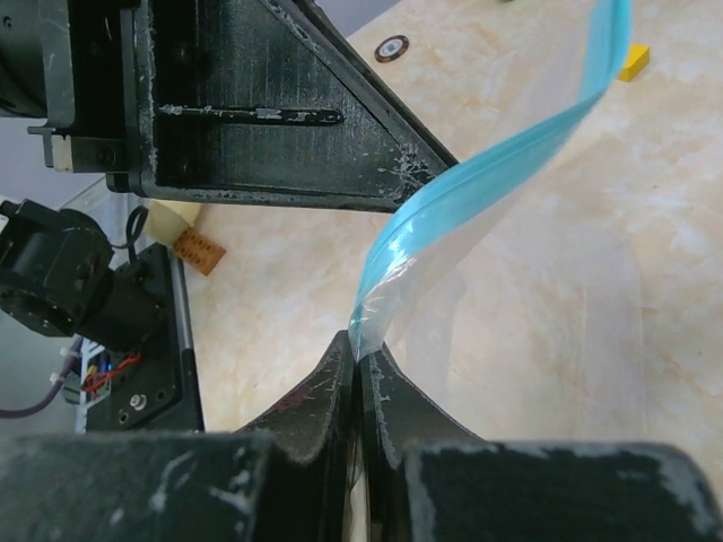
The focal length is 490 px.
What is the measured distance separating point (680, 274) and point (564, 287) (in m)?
0.07

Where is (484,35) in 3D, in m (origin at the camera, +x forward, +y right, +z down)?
(0.472, 0.120, -0.230)

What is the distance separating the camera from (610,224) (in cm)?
31.6

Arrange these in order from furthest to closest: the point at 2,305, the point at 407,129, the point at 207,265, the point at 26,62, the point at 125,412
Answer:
the point at 207,265 > the point at 125,412 > the point at 2,305 > the point at 26,62 > the point at 407,129

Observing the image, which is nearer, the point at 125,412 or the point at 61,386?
the point at 125,412

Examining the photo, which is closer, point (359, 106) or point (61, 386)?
point (359, 106)

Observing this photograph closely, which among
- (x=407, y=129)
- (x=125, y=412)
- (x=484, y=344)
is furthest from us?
(x=125, y=412)

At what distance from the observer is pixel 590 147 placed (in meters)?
0.35

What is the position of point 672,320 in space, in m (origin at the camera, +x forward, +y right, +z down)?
(0.270, 0.176, 0.028)

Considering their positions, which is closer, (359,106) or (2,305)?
(359,106)

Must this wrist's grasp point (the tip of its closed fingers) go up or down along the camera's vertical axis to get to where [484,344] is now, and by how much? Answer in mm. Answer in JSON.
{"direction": "down", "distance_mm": 26}

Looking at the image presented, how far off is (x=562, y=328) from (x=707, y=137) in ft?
0.54

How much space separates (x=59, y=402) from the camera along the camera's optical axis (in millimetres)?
477

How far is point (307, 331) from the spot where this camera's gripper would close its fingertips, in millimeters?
242

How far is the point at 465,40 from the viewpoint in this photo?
48.3 cm

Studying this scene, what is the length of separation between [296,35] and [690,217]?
27.9 cm

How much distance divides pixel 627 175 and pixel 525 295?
0.11 meters

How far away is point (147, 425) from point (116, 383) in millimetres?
59

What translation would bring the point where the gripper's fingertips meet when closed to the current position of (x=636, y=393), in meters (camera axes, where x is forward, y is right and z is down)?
(0.111, 0.150, 0.045)

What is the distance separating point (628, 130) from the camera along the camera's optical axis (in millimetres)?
345

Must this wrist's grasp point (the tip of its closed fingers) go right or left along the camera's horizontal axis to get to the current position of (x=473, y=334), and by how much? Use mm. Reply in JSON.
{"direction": "right", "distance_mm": 75}

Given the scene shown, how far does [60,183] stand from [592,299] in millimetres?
681

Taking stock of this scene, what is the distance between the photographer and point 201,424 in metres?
0.39

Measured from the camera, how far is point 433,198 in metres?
0.12

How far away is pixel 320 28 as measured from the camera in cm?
13.3

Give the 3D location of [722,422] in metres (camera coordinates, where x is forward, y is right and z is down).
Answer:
(0.236, 0.180, 0.076)

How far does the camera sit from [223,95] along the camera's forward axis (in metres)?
0.13
